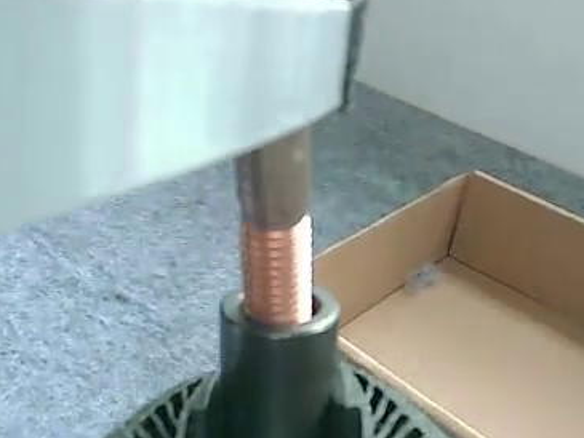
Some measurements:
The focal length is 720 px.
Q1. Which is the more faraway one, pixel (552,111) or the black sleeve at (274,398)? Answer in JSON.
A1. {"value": "pixel (552,111)"}

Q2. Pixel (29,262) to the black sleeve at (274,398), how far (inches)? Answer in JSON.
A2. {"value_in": 10.7}

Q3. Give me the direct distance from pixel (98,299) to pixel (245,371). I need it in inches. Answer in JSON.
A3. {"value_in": 9.3}

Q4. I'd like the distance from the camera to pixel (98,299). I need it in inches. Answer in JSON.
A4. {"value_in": 13.0}

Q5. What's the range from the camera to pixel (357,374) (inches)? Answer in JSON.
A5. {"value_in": 4.8}

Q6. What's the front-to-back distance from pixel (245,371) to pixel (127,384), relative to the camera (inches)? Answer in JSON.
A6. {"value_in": 7.0}

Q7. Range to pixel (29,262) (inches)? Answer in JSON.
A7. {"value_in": 13.8}

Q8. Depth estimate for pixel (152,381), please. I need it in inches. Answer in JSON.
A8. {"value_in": 11.4}

